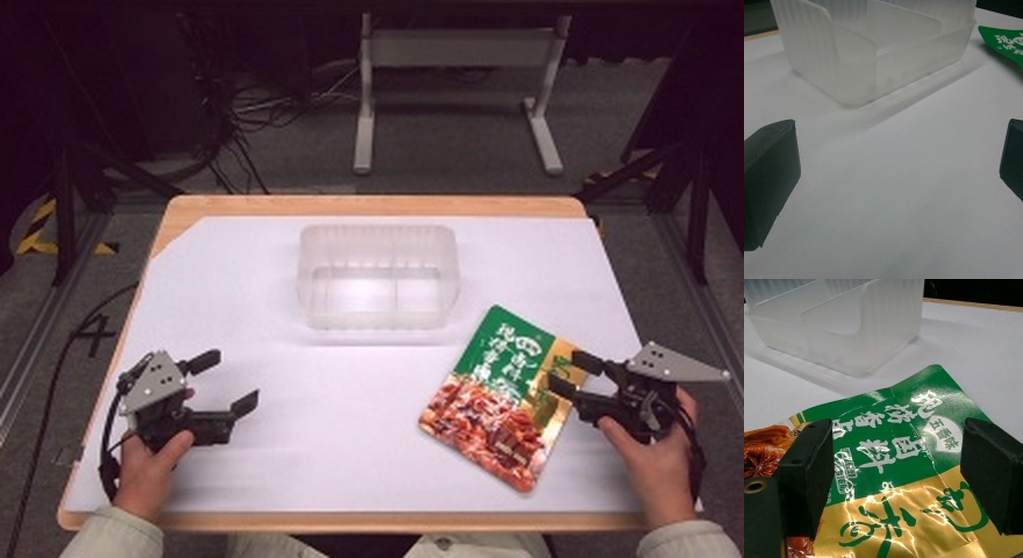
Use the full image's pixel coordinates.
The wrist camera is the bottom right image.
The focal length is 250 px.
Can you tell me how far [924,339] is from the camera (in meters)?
0.33

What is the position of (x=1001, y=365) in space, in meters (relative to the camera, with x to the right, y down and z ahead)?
(0.125, -0.056, 0.270)

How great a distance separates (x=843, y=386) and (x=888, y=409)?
85mm

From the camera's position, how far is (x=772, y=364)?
0.34 meters

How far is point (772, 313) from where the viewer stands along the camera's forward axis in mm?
343

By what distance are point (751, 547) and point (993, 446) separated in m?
0.07

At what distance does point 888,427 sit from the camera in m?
0.20

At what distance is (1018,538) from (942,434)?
0.08 meters

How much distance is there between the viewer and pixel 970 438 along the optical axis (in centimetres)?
9.5

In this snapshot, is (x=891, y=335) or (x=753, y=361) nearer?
(x=891, y=335)

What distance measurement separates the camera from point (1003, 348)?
296mm

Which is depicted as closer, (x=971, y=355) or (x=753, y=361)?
(x=971, y=355)

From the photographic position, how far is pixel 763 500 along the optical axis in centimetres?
6.0

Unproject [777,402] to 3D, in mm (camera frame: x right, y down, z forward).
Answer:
(-116, -17, 271)

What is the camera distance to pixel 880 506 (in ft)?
0.51

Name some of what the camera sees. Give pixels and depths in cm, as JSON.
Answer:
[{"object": "tub", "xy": [833, 319], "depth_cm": 31.2}, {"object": "pouch", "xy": [892, 471], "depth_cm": 17.1}]

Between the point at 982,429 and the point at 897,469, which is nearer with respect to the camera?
the point at 982,429

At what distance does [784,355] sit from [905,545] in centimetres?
31.1
